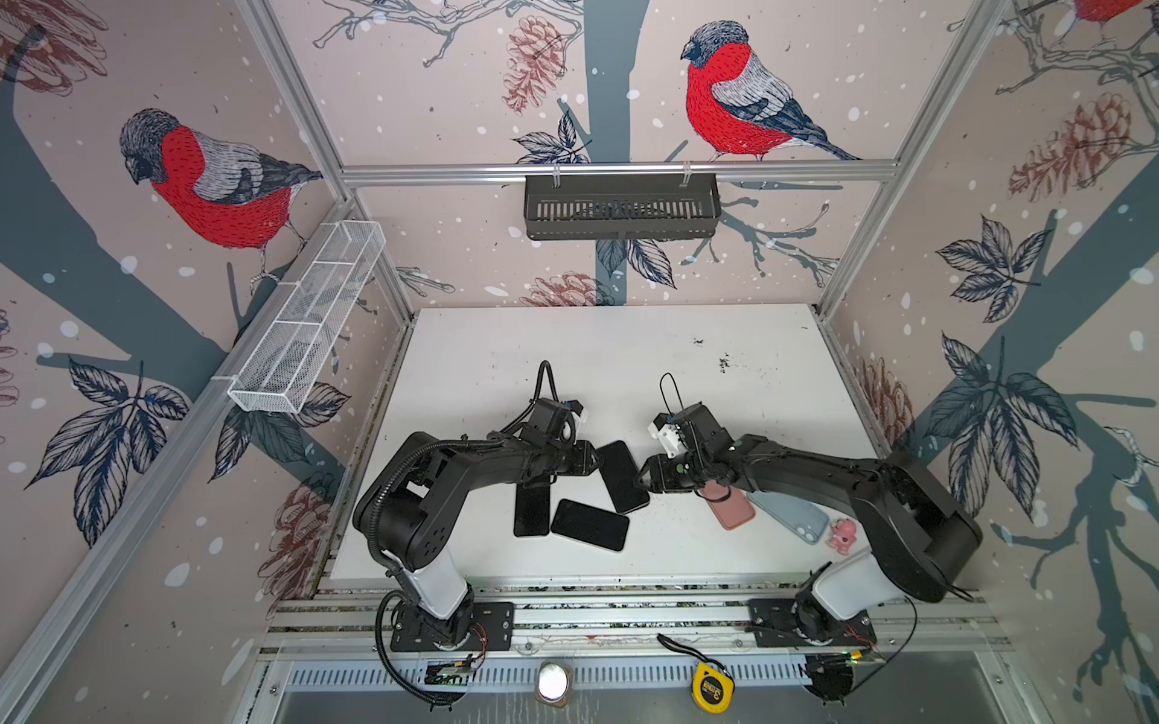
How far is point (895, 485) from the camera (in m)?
0.50
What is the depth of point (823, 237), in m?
1.08
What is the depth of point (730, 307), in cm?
124.2
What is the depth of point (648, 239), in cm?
111.8
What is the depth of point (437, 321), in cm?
123.9
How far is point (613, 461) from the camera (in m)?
0.94
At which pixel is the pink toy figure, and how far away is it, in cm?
(842, 541), 81.3 cm
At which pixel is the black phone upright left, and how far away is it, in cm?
(532, 502), 88.0 cm
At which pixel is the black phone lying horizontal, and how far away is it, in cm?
(603, 529), 84.8 cm
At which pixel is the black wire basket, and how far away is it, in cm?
(555, 207), 95.8 cm
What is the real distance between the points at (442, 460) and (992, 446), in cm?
87.4
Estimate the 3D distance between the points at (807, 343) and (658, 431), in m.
0.57
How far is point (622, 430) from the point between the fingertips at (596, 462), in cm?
9.8
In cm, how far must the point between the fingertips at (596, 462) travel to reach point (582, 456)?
11.0
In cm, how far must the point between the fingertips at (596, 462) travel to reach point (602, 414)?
11.8
